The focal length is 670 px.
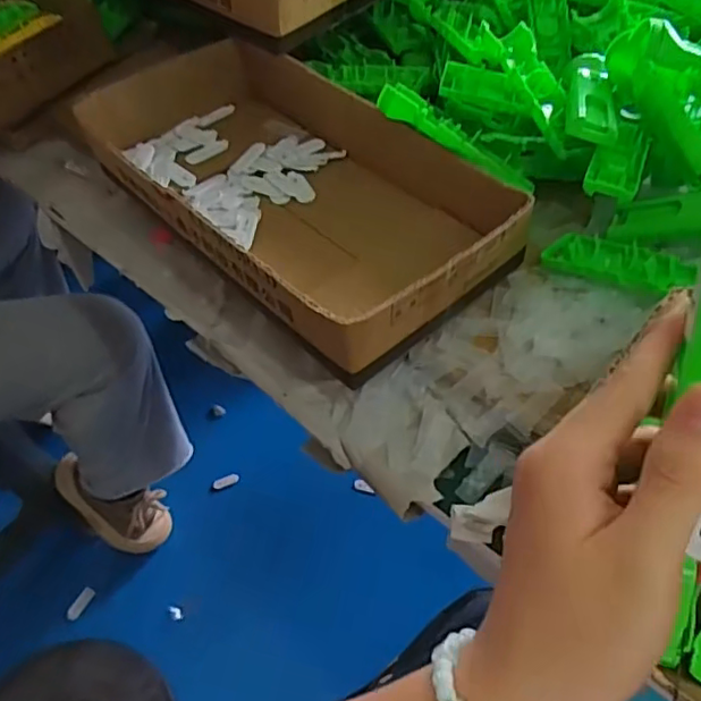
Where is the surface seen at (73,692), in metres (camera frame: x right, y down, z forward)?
(-0.457, 0.564, 1.105)

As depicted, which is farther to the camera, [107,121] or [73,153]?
[73,153]

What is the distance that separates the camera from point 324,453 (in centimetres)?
54.2

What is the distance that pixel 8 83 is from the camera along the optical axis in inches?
29.73

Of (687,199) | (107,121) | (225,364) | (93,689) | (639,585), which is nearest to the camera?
(639,585)

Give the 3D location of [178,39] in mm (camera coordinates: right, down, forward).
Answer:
(-235, -426, 917)

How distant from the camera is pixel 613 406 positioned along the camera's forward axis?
0.745ft

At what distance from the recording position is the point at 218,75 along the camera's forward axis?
75.9 cm

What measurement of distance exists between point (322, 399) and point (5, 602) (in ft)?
2.936

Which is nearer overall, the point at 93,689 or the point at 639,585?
the point at 639,585

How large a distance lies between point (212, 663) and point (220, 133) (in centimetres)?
86.6

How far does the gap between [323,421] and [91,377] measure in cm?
46.8

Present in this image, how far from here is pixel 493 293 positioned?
0.582m

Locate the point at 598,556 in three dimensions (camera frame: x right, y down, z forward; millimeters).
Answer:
(76, 63, 204)

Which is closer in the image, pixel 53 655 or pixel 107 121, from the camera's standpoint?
pixel 107 121

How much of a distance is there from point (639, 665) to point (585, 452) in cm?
6.4

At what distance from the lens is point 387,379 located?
1.797 ft

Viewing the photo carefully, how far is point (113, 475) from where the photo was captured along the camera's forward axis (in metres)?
1.029

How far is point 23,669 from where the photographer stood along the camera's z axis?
1093mm

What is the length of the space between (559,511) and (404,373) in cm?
33.4

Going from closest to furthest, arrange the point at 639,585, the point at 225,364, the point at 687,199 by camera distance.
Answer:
the point at 639,585, the point at 687,199, the point at 225,364

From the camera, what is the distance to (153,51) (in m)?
0.880

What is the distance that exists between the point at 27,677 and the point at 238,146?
0.923 meters
